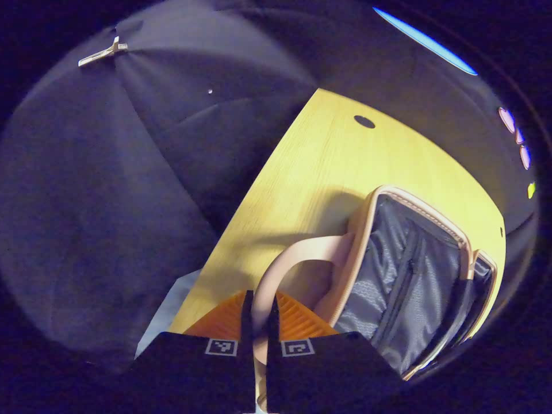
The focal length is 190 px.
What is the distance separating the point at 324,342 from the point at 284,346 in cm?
1.9

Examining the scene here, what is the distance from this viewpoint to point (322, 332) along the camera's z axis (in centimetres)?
7.7

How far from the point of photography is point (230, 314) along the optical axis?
0.309ft

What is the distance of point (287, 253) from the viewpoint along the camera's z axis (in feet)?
0.452

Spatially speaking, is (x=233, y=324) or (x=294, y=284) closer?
(x=233, y=324)

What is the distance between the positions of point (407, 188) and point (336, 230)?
18.9cm

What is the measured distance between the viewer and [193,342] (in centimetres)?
5.6

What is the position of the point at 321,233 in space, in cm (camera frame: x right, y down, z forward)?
(5.8, 3.8, 22.8)

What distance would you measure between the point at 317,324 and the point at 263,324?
0.035 meters

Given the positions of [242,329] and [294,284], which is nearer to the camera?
[242,329]

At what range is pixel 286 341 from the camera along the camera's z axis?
66mm

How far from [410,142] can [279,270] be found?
46.1cm

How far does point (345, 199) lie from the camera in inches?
9.99

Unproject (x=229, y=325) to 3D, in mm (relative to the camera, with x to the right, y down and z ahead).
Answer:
(-25, 76, 81)

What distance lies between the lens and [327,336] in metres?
0.067

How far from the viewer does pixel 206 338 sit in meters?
0.062

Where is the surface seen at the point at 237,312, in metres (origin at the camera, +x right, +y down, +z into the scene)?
(-0.023, 0.076, 0.098)

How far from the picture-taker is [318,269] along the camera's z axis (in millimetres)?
200
